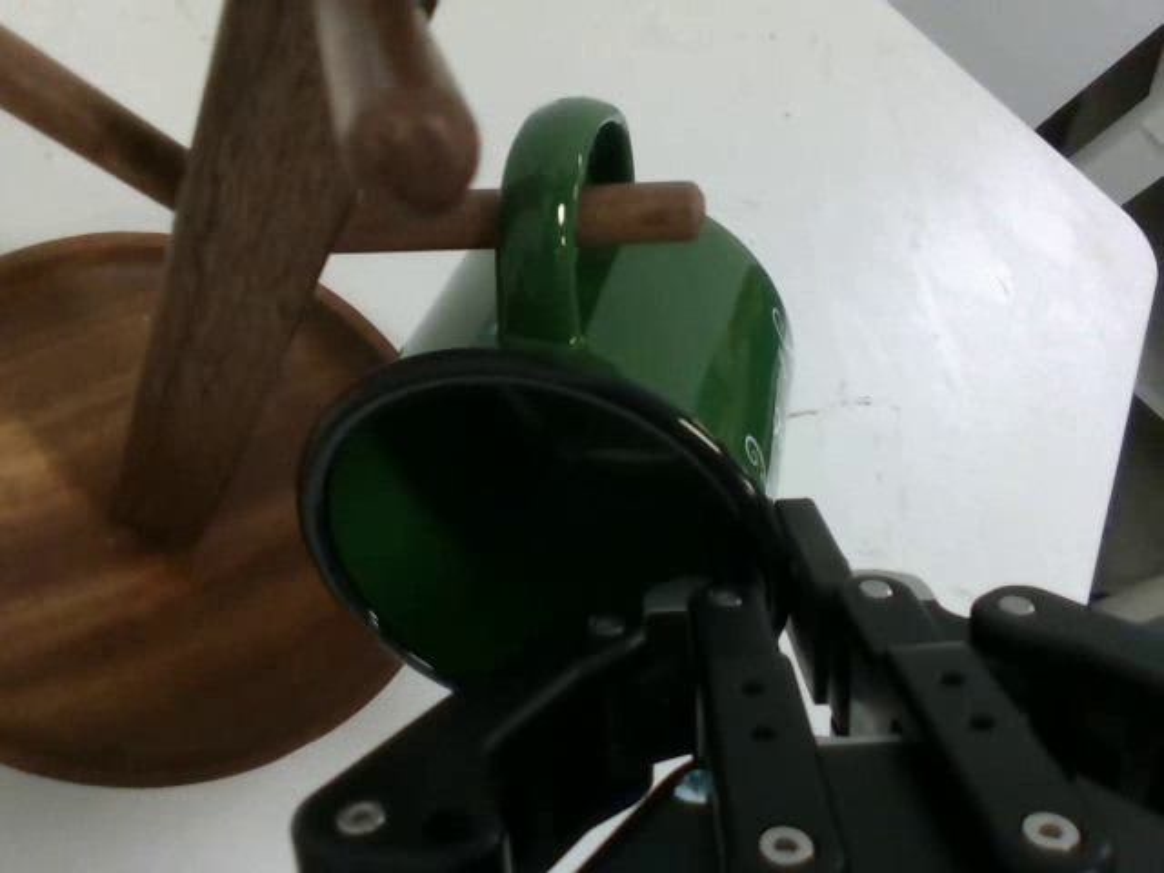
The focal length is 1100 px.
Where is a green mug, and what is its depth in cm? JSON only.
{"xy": [564, 446], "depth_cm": 23.9}
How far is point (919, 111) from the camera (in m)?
0.524
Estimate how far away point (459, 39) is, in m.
0.401
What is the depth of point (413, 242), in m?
0.178
